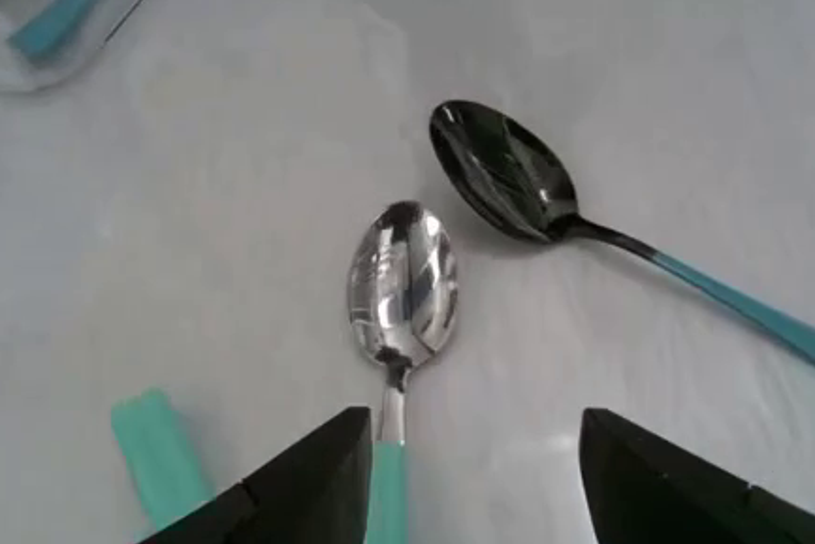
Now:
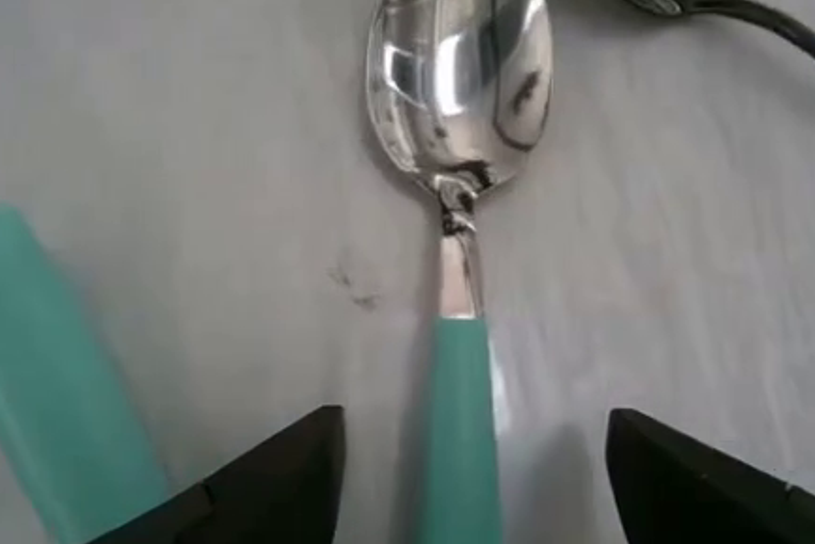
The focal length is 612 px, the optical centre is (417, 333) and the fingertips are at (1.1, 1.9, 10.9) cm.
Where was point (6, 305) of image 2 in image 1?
[152, 443]
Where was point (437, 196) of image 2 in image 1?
[388, 369]
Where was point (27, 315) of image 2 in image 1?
[161, 448]
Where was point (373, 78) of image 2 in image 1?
[346, 309]
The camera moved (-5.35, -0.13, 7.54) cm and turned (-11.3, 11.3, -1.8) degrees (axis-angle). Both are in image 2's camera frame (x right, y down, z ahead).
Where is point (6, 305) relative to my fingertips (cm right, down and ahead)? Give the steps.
In image 1: (152, 443)
Lens distortion: small, but the point shifts too little to triangulate reliably
Depth by eye ~ 9.8 cm
Right of the camera = (x - centre x) * depth / focal length = (6 - 417) * 9.8 / 612 = -6.6 cm
Down from the camera = (y - centre y) * depth / focal length = (305 - 333) * 9.8 / 612 = -0.4 cm
Offset = (right, down, depth) - fingertips = (-6.6, -0.4, 9.8) - (1.1, 1.9, 10.9) = (-7.7, -2.3, -1.1) cm
Between the fingers? no
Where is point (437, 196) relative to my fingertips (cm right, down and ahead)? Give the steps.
In image 1: (388, 369)
Lens distortion: small
With the camera's turn undone = (388, 369) rotated by (11.3, -11.3, 1.8) degrees = (264, 244)
Parallax in x = 264 - 437 = -173 px
Pixels from centre = 264 - 417 = -153 px
Depth = (focal length * move right - pixels from centre * move ahead) / parallax = (612 * (-5.35) - (-153) * 7.54) / (-173) = (-3274.2 - (-1153.62)) / (-173) = -2120.58 / (-173) = 12.3 cm
Right of the camera = (x - centre x) * depth / focal length = (437 - 417) * 12.3 / 612 = 0.4 cm
Down from the camera = (y - centre y) * depth / focal length = (196 - 333) * 12.3 / 612 = -2.8 cm
Offset = (right, down, depth) - fingertips = (0.4, -2.8, 12.3) - (1.1, 1.9, 10.9) = (-0.7, -4.7, 1.4) cm
Between the fingers? no
